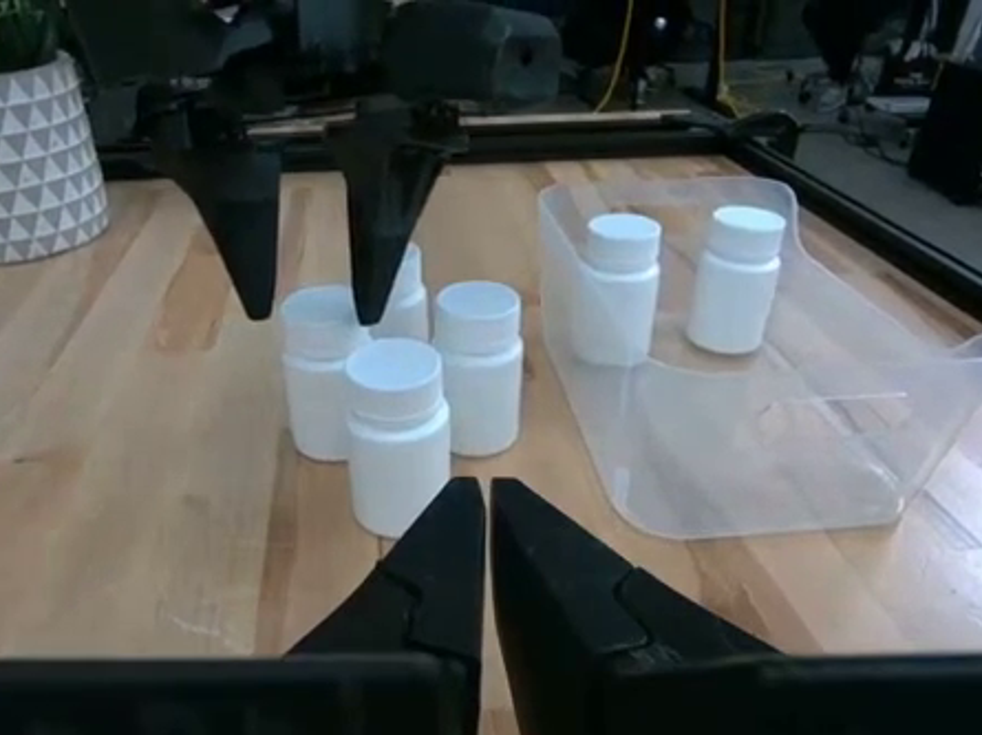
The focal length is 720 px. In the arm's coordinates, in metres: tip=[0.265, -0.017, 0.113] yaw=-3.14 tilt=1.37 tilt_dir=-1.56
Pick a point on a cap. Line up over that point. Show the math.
Cap: at (393, 367)
Going straight down, the gripper lands: below the picture
Gap right in the picture ≈ -0.028 m
Gap up in the picture ≈ 0.141 m
Picture right, in the arm's axes = (cos(yaw), sin(yaw)) = (cos(-3.14), sin(-3.14)) = (-1.000, -0.002)
Picture up, in the arm's axes = (-sin(yaw), cos(yaw)) = (0.002, -1.000)
Move = gap right × picture right + gap up × picture up = -0.028 × (-1.000, -0.002) + 0.141 × (0.002, -1.000) = (0.028, -0.141) m
Target = tip + move = (0.265, -0.017) + (0.028, -0.141) = (0.293, -0.158) m
Distance to move = √(0.028² + (-0.141)²) = 0.144 m
Lined up already (within 0.02 m)? 0.144 ≥ 0.02, so no
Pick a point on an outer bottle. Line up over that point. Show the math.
Outer bottle: at (475, 305)
Going straight down, the gripper lands: below the picture
Gap right in the picture ≈ 0.004 m
Gap up in the picture ≈ 0.188 m
Picture right, in the arm's axes = (cos(yaw), sin(yaw)) = (cos(-3.14), sin(-3.14)) = (-1.000, -0.002)
Picture up, in the arm's axes = (-sin(yaw), cos(yaw)) = (0.002, -1.000)
Move = gap right × picture right + gap up × picture up = 0.004 × (-1.000, -0.002) + 0.188 × (0.002, -1.000) = (-0.004, -0.188) m
Target = tip + move = (0.265, -0.017) + (-0.004, -0.188) = (0.261, -0.205) m
Distance to move = √((-0.004)² + (-0.188)²) = 0.188 m
Lined up already (within 0.02 m)? 0.188 ≥ 0.02, so no
